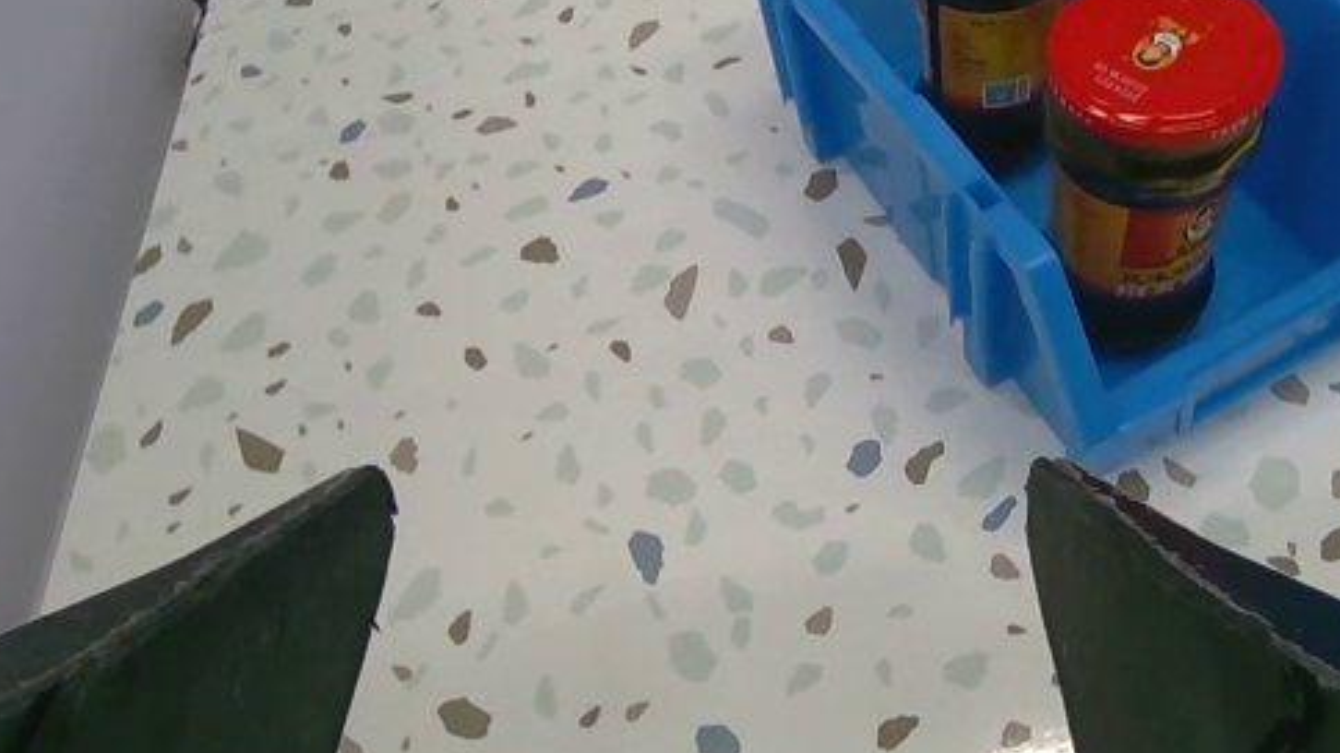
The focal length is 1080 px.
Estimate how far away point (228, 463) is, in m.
0.457
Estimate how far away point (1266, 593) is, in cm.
9.5
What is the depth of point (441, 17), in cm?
59.6
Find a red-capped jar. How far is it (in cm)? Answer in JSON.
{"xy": [1161, 56], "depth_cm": 30.7}
